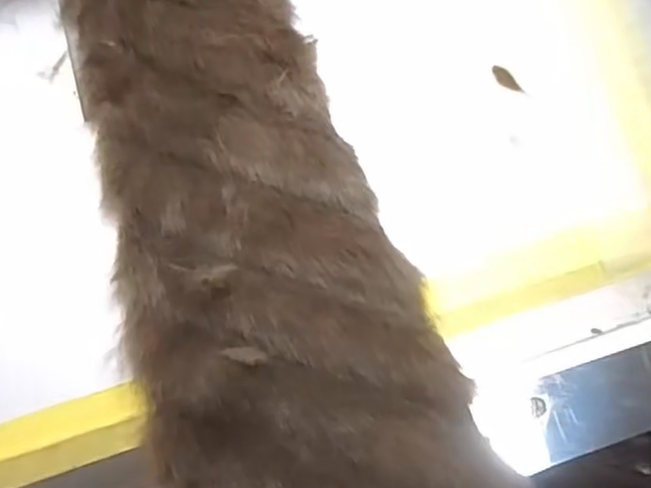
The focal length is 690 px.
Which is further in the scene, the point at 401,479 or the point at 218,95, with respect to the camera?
the point at 218,95

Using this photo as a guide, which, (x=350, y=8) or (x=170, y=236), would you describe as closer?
(x=170, y=236)

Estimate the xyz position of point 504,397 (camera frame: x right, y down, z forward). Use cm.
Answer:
(6.7, 5.8, 25.7)

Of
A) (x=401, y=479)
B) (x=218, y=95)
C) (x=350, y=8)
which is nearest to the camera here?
(x=401, y=479)

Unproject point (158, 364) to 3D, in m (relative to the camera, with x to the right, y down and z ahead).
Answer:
(-0.060, 0.043, 0.245)

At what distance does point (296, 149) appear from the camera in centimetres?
25.9

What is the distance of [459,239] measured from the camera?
0.27 metres

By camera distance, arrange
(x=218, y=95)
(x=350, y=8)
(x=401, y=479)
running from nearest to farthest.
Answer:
(x=401, y=479) < (x=218, y=95) < (x=350, y=8)

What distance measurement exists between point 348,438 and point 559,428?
0.273 ft

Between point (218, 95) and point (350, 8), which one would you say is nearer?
point (218, 95)

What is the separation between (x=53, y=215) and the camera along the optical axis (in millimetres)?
266

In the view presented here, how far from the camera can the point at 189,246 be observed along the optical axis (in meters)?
0.25

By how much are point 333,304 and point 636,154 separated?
0.14 metres

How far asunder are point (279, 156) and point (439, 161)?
0.207ft

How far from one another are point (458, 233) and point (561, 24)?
9.8 centimetres

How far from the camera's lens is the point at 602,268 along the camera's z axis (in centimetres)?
26.7

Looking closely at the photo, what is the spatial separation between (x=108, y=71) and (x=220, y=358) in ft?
0.39

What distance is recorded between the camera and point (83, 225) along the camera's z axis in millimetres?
265

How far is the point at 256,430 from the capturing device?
23.6 centimetres

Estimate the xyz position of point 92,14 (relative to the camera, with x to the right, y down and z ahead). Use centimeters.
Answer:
(-9.0, -8.9, 26.6)

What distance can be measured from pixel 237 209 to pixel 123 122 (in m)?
0.06

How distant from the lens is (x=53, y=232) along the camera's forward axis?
265 mm

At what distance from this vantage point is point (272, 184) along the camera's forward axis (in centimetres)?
26.0
